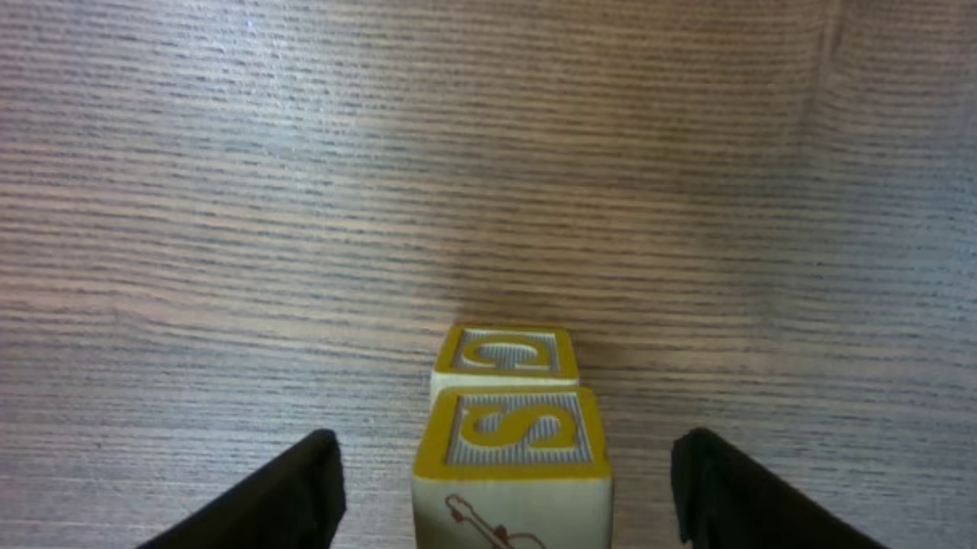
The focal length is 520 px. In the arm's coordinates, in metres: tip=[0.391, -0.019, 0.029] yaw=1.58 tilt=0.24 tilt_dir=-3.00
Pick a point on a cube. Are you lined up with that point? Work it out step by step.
Cube: pixel (512, 469)
Spot straight below the gripper: (511, 456)
Error right in the picture ≈ 0.001 m
Error up in the picture ≈ 0.007 m (measured parallel to the ground, though from here the point appears below the landing spot)
Picture right, in the arm's axes = (cos(yaw), sin(yaw)) = (cos(1.58), sin(1.58)) = (-0.009, 1.000)
Picture up, in the arm's axes = (-sin(yaw), cos(yaw)) = (-1.000, -0.009)
Move = error right × picture right + error up × picture up = 0.001 × (-0.009, 1.000) + 0.007 × (-1.000, -0.009) = (-0.007, 0.001) m
Target = tip + move = (0.391, -0.019) + (-0.007, 0.001) = (0.384, -0.018) m
Distance to move = √((-0.007)² + 0.001²) = 0.007 m
Lined up (within 0.02 m)? 0.007 < 0.02, so yes
